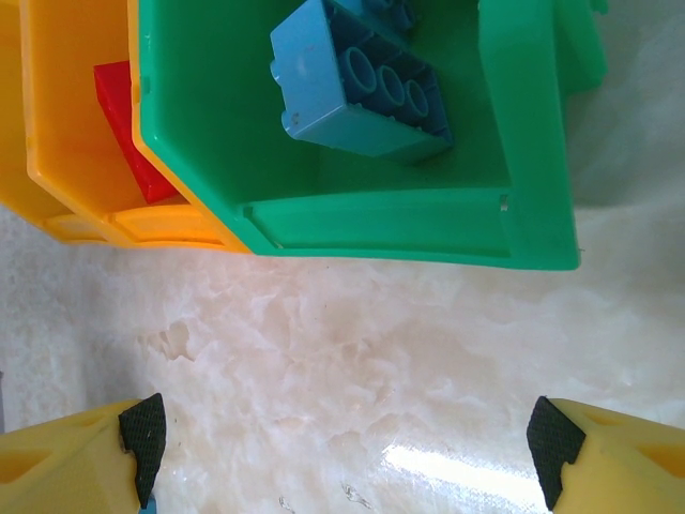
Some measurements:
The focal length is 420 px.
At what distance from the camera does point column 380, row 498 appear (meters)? The depth is 0.184 m.
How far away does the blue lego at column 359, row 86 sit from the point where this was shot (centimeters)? The camera is 10.9 cm from the blue lego at column 359, row 86.
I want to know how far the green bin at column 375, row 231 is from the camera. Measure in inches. The depth is 5.2 in.
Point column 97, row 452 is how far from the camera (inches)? Maybe 2.8 in.
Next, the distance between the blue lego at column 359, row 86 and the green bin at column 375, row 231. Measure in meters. It's about 0.043 m.
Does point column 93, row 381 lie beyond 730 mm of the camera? No
